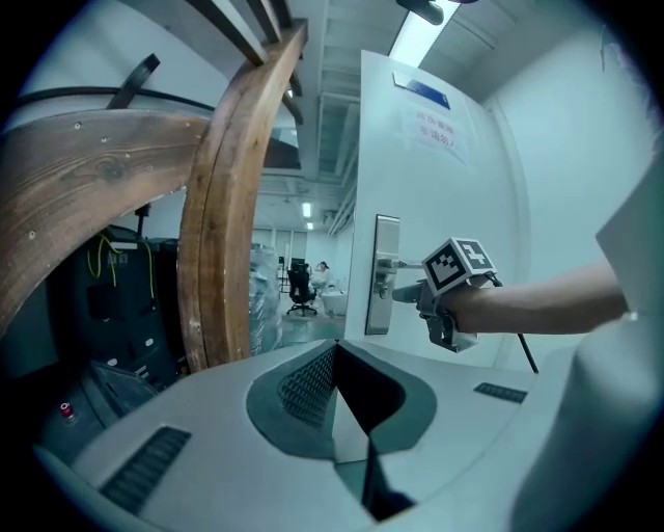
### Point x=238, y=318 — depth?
37.9 cm

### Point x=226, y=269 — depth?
32.0 cm

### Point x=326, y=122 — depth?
137.3 cm

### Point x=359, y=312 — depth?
40.0 cm

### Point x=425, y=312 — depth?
24.2 cm

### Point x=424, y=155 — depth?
40.4 cm

